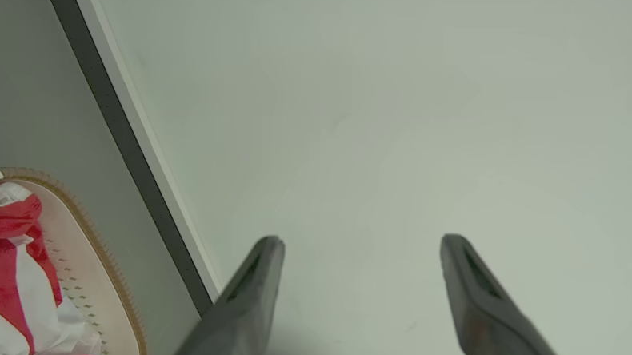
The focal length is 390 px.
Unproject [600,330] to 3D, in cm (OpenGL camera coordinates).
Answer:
(52.0, -27.8, -63.7)

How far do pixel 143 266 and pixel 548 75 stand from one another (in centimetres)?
70.3

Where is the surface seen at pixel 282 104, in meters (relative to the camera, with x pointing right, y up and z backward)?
(-0.047, 0.106, -0.590)

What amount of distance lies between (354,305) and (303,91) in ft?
1.352

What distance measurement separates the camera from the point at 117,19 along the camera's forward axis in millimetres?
591

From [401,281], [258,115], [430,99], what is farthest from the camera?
[401,281]

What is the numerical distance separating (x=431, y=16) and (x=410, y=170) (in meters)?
0.213

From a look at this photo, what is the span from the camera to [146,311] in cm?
69.2

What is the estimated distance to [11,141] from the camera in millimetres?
516

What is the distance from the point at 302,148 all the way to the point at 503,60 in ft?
1.005

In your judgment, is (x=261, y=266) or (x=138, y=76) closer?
(x=261, y=266)

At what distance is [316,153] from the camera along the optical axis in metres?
0.612

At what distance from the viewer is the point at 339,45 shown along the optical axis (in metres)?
0.537

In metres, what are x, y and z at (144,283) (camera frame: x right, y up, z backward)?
(-0.301, -0.188, -0.701)

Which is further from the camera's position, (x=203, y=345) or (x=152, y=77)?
(x=152, y=77)

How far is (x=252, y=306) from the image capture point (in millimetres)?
83

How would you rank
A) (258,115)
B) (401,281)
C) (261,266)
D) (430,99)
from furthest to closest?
(401,281) > (258,115) > (430,99) > (261,266)

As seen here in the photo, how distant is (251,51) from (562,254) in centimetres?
57.4

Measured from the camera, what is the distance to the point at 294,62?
0.561 metres

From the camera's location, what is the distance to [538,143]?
531mm

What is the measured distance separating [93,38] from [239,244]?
0.386 metres

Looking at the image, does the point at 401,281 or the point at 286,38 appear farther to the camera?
the point at 401,281

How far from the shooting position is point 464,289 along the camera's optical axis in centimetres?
8.1
